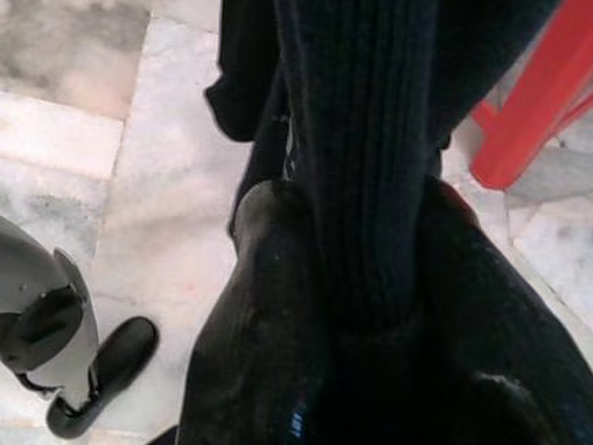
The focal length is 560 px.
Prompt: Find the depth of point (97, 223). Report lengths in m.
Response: Approximately 0.841 m

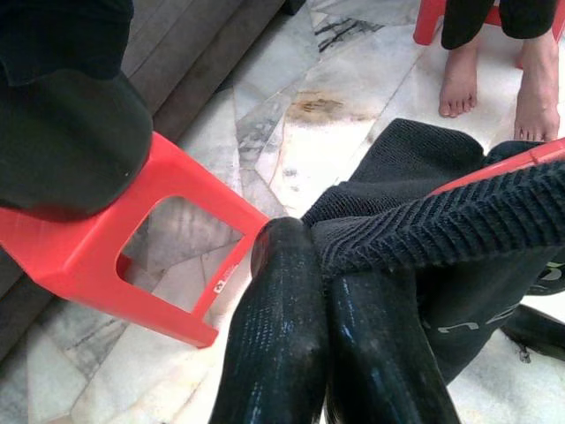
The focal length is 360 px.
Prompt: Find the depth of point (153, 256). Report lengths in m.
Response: Approximately 0.912 m

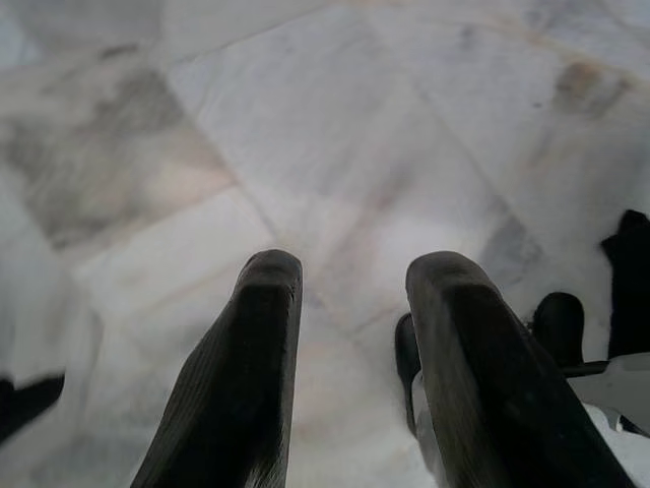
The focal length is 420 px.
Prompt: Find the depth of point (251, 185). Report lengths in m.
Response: Approximately 0.632 m

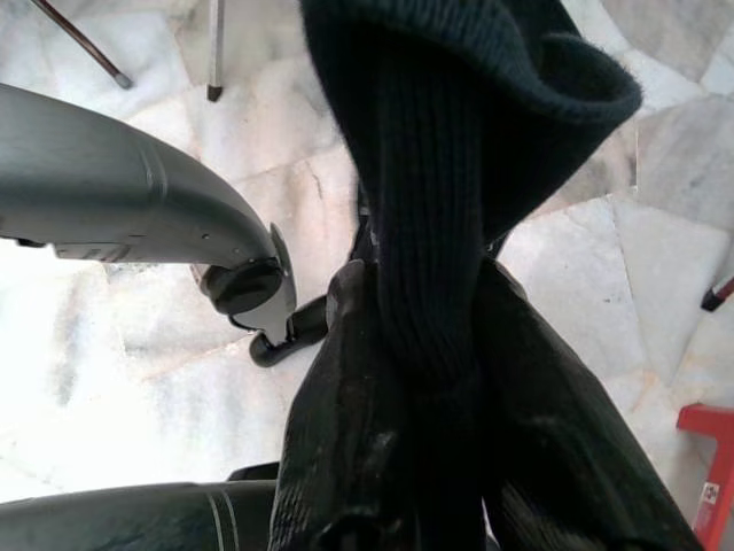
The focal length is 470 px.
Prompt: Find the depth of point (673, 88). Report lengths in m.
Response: Approximately 0.950 m

